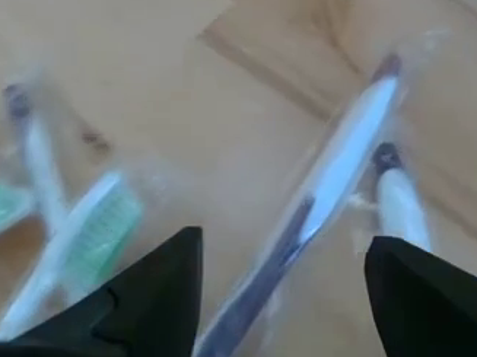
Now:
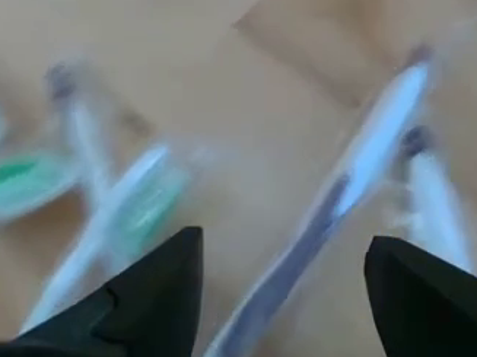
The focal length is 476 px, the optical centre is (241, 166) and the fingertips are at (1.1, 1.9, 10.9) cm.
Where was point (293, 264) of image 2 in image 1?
[258, 290]
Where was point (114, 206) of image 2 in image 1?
[72, 230]
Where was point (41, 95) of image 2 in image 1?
out of view
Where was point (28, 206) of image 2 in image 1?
out of view
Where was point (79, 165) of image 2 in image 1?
[36, 189]
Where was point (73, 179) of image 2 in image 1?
[30, 205]
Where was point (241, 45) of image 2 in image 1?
[206, 58]
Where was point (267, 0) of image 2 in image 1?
[235, 9]
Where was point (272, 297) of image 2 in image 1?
[237, 324]
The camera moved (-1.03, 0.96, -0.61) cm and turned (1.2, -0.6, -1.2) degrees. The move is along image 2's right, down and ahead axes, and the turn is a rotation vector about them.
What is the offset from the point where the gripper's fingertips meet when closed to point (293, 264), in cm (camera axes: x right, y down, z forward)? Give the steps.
Match in image 1: (258, 290)
Lens distortion: small
Corrected for the turn = (258, 290) rotated by (-1.2, 0.6, 1.2) degrees = (260, 301)
Parallax in y = 301 - 264 = 37 px
Pixels from centre = 301 - 166 = 135 px
Depth = (focal length * move down - pixels from centre * move ahead) / parallax = (476 * 0.96 - 135 * (-0.61)) / 37 = (456.96 - (-82.35)) / 37 = 539.31 / 37 = 14.6 cm
Right of the camera = (x - centre x) * depth / focal length = (293 - 241) * 14.6 / 476 = 1.6 cm
Down from the camera = (y - centre y) * depth / focal length = (264 - 166) * 14.6 / 476 = 3.0 cm
Offset = (right, down, depth) - fingertips = (1.6, 3.0, 14.6) - (1.1, 1.9, 10.9) = (0.5, 1.1, 3.7) cm
Between the fingers? no
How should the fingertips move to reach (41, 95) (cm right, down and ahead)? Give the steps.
Match in image 1: out of view, so can't triangulate
Depth by eye: about 16.8 cm
Right of the camera = (x - centre x) * depth / focal length = (41 - 241) * 16.8 / 476 = -7.1 cm
Down from the camera = (y - centre y) * depth / focal length = (95 - 166) * 16.8 / 476 = -2.5 cm
Offset = (right, down, depth) - fingertips = (-7.1, -2.5, 16.8) - (1.1, 1.9, 10.9) = (-8.2, -4.4, 5.9) cm
Between the fingers? no
